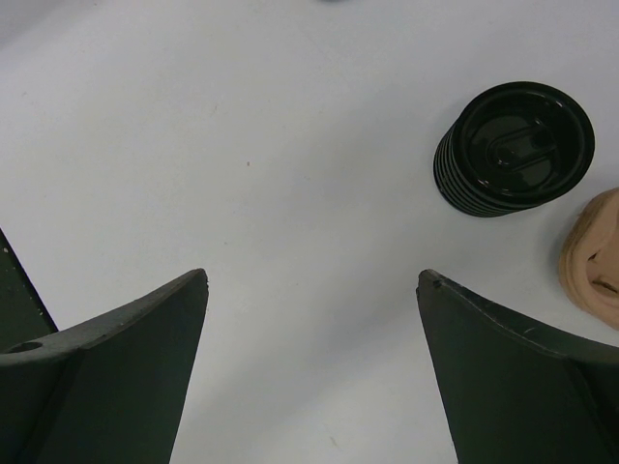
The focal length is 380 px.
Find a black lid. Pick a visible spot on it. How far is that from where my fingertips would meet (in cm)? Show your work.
Where the fingertips would meet: at (310, 277), depth ≈ 14.9 cm
Black lid: at (523, 140), depth ≈ 27.5 cm
Forward = object depth − fingertip depth = 27.5 − 14.9 = 12.6 cm
Right of the fingertips ≈ 15.5 cm
Down from the fingertips ≈ -8.6 cm
Total distance = √(forward² + right² + down²) = √(12.6² + 15.5² + (-8.6)²) = 21.7 cm
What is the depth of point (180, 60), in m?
0.391
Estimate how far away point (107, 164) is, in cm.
38.5
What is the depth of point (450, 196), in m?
0.322
